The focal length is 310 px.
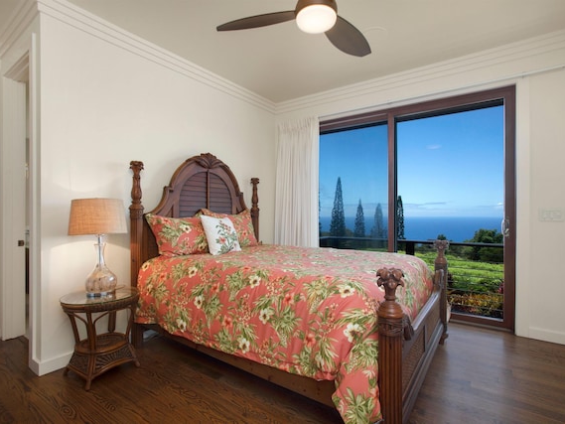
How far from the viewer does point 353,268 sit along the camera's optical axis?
2.04 meters

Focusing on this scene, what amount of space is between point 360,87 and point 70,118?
305 cm

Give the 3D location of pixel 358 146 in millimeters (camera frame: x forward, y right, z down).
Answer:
(4830, 1223, -1042)

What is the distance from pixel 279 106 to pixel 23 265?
3.51m

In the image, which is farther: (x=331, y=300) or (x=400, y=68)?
(x=400, y=68)

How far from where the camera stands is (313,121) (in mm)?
4100

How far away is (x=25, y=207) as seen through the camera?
2908 millimetres

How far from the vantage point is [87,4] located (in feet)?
7.86

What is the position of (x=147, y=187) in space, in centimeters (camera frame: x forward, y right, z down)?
(298, -130, -24)

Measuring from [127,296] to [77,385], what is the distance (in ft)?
2.04

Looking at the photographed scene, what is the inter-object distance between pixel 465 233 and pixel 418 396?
109 inches

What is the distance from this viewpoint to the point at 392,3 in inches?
90.9

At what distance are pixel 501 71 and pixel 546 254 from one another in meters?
1.79

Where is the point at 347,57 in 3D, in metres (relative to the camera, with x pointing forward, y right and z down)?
(3.10, 0.66, -1.58)

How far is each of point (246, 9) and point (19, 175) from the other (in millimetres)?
2518

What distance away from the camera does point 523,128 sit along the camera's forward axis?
2.82m

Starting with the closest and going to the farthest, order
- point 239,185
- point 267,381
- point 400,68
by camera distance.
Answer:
point 267,381
point 400,68
point 239,185

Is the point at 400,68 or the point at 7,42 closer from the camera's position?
the point at 7,42

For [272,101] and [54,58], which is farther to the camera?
[272,101]

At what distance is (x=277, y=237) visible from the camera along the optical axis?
4.42 metres

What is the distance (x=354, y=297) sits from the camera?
1.51m

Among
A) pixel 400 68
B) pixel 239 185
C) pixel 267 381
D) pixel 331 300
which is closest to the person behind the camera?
pixel 331 300

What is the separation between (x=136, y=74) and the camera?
9.44ft
